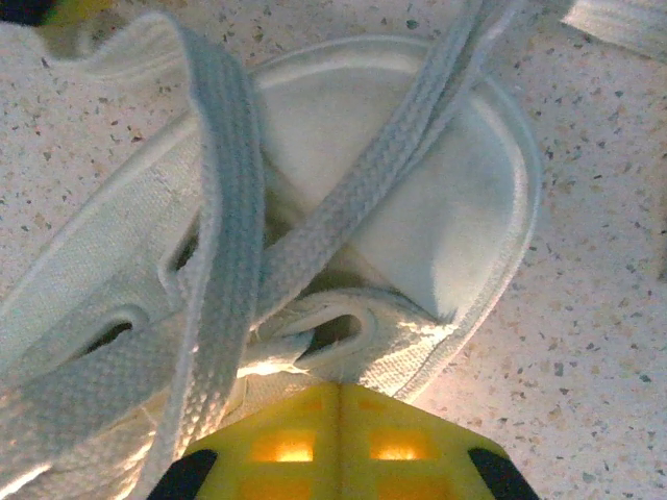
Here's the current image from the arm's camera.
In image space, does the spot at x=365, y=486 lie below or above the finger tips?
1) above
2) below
2) below
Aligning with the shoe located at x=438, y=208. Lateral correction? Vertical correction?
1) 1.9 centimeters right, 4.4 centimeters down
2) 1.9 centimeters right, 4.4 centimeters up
2) 1.9 centimeters right, 4.4 centimeters up
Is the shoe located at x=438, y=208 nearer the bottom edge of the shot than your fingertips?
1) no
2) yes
1) no
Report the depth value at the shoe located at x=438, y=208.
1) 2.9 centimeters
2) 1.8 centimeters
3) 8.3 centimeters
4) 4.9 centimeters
3) 8.3 centimeters
